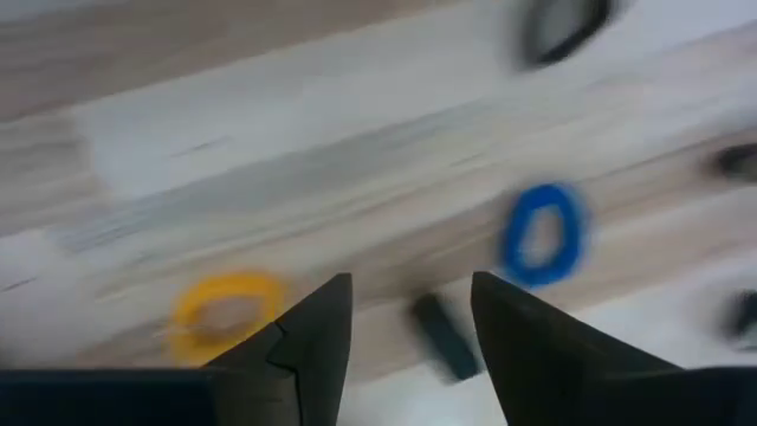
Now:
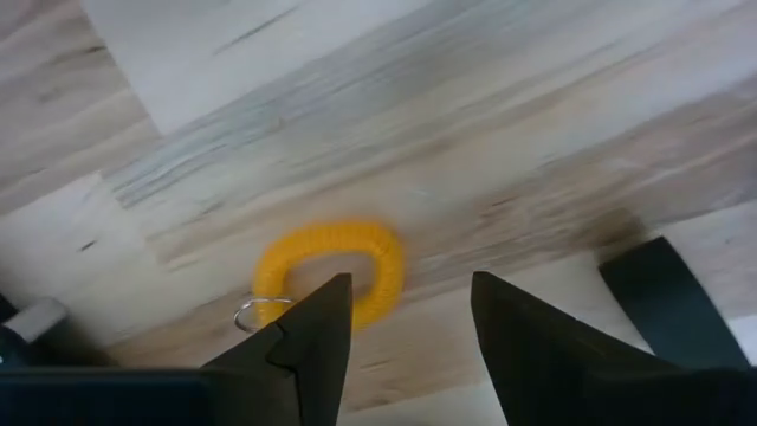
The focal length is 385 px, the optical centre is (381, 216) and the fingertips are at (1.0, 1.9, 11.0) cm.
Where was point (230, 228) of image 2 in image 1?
[158, 273]
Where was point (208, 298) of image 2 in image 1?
[128, 327]
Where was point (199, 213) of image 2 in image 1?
[135, 260]
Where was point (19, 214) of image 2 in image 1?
out of view
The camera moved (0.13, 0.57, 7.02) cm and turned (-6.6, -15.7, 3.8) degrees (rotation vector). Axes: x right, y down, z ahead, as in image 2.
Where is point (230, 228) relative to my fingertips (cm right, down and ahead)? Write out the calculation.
Match in image 1: (158, 273)
Lens distortion: small
Corrected for the turn = (158, 273) rotated by (6.6, 15.7, -3.8) degrees = (286, 234)
Shift in x = 286 - 230 = 56 px
Pixels from centre = 286 - 381 = -95 px
Depth = (focal length * move right - pixels from centre * move ahead) / shift = (385 * 0.13 - (-95) * 7.02) / 56 = (50.05 - (-666.9)) / 56 = 716.95 / 56 = 12.8 cm
Right of the camera = (x - centre x) * depth / focal length = (230 - 381) * 12.8 / 385 = -5.0 cm
Down from the camera = (y - centre y) * depth / focal length = (228 - 216) * 12.8 / 385 = 0.4 cm
Offset = (right, down, depth) - fingertips = (-5.0, 0.4, 12.8) - (1.0, 1.9, 11.0) = (-6.0, -1.5, 1.8) cm
Between the fingers? no
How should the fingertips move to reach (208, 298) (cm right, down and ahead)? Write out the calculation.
Match in image 1: (128, 327)
Lens distortion: small
Corrected for the turn = (128, 327) rotated by (6.6, 15.7, -3.8) degrees = (268, 281)
Shift in x = 268 - 208 = 60 px
Pixels from centre = 268 - 381 = -113 px
Depth = (focal length * move right - pixels from centre * move ahead) / shift = (385 * 0.13 - (-113) * 7.02) / 60 = (50.05 - (-793.26)) / 60 = 843.31 / 60 = 14.1 cm
Right of the camera = (x - centre x) * depth / focal length = (208 - 381) * 14.1 / 385 = -6.3 cm
Down from the camera = (y - centre y) * depth / focal length = (298 - 216) * 14.1 / 385 = 3.0 cm
Offset = (right, down, depth) - fingertips = (-6.3, 3.0, 14.1) - (1.0, 1.9, 11.0) = (-7.3, 1.1, 3.1) cm
Between the fingers? no
